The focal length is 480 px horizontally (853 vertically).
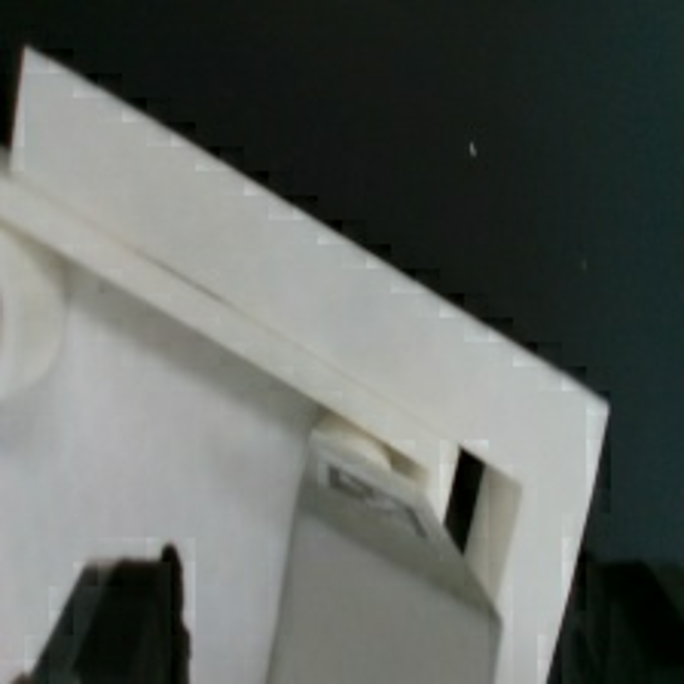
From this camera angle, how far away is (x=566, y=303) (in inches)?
6.53

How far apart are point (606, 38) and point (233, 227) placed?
0.413 feet

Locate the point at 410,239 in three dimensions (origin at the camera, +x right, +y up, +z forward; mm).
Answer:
(21, 18, 162)

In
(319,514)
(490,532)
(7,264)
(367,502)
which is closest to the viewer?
(319,514)

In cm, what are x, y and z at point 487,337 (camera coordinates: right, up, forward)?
(4.0, 0.0, 13.6)

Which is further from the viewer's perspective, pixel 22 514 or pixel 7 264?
pixel 22 514

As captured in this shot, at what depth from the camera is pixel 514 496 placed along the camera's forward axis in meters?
0.144

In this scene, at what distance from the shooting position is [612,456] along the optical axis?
170 mm

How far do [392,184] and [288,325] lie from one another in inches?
1.92

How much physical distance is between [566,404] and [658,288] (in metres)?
0.057

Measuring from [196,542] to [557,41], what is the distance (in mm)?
154

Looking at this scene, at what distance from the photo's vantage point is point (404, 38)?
15.7 cm

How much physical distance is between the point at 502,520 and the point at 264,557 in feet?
0.262

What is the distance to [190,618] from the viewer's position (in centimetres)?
16.9

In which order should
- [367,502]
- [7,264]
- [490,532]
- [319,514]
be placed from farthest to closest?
[490,532] → [7,264] → [367,502] → [319,514]

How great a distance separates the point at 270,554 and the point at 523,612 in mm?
83

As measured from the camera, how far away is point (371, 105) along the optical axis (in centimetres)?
15.9

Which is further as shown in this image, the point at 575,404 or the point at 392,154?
the point at 392,154

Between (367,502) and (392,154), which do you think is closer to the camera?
(367,502)

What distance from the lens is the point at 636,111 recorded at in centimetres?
16.2

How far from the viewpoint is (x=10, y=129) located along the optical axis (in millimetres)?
156

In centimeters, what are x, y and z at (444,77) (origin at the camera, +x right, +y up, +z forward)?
(3.2, 4.8, 15.9)

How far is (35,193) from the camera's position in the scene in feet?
0.420
